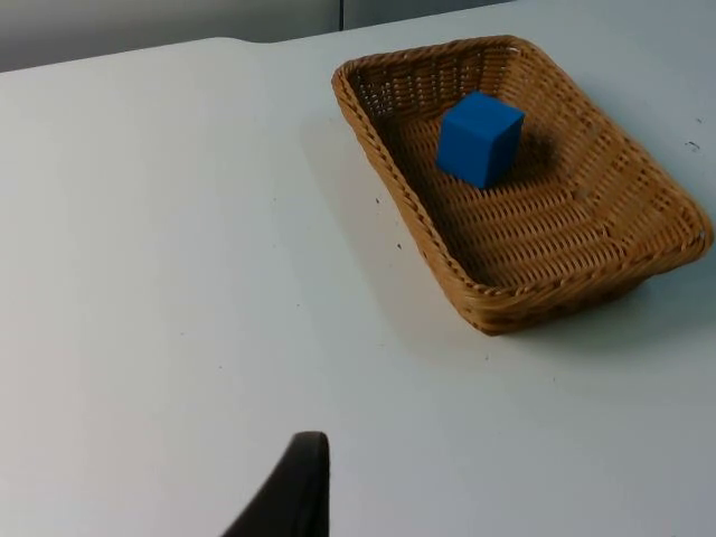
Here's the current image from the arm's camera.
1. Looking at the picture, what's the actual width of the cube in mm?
72 mm.
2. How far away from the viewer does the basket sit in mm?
510 mm.
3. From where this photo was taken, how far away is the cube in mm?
543 mm.
